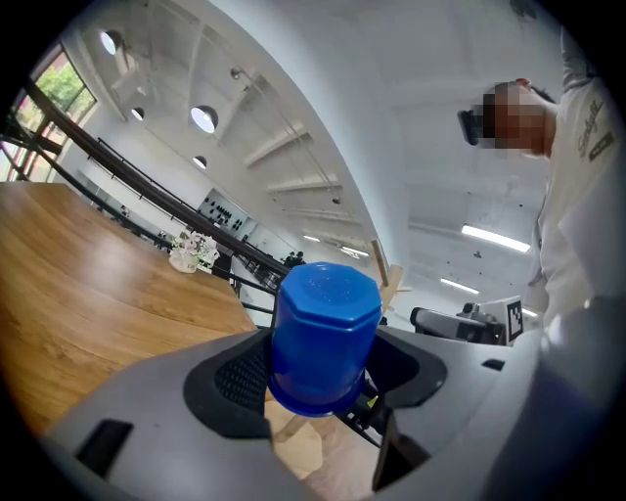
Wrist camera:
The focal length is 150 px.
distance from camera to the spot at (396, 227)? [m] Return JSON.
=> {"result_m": 2.77}
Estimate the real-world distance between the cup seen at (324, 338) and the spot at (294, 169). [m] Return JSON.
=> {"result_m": 4.98}
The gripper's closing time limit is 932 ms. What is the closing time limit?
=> 932 ms
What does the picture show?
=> A gripper holds a blue cup beside a wooden table in a bright white room, with a person standing on the right.
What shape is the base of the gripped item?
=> Octagonal
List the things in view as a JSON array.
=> ["blue cup", "gripper", "wooden table", "flowers", "person", "ceiling lights", "window"]
